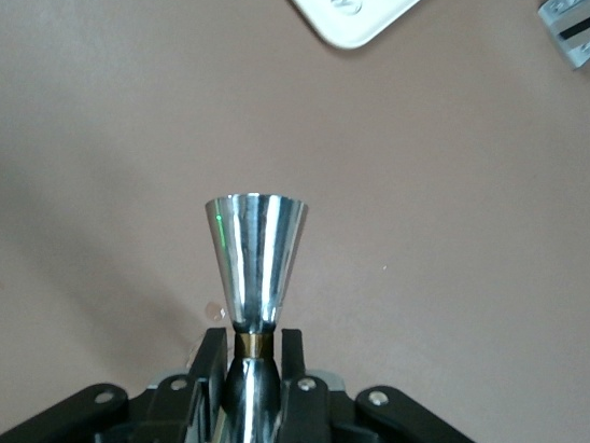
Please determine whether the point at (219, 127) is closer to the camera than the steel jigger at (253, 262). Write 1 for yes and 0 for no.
0
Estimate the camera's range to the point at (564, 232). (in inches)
About 18.4 in from the camera.
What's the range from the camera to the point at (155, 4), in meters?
That's 0.362 m.
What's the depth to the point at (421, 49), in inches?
I'd estimate 16.8 in.
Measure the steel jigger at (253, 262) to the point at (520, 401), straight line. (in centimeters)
Somewhere around 43.4 cm.
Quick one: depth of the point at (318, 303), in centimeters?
Looks like 39.4 cm.
